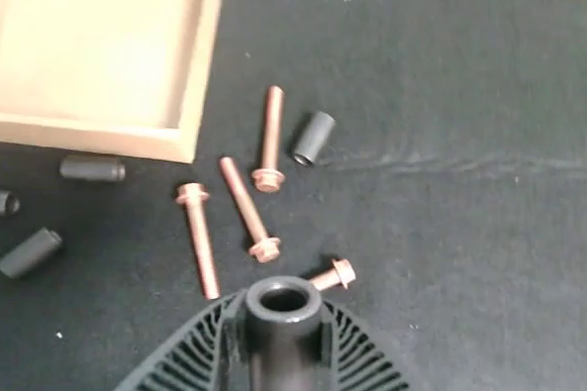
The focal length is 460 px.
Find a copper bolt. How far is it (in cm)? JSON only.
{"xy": [192, 194], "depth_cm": 29.7}
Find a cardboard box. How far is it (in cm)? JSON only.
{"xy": [103, 76], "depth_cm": 32.6}
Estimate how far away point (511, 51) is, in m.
0.36
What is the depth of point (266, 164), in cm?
31.6
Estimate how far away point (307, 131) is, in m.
0.32
